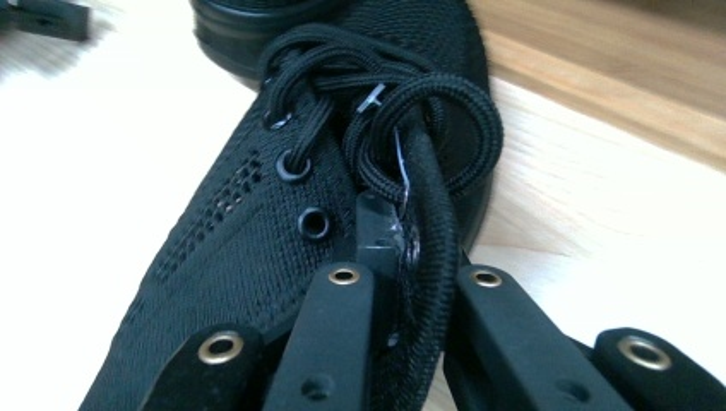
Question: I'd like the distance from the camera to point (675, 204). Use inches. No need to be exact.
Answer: 7

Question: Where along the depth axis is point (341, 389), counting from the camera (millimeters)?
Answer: 48

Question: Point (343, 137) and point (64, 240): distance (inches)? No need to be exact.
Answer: 7

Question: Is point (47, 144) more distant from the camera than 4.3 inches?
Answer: yes

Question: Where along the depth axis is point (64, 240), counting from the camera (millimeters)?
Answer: 187

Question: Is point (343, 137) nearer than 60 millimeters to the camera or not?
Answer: no

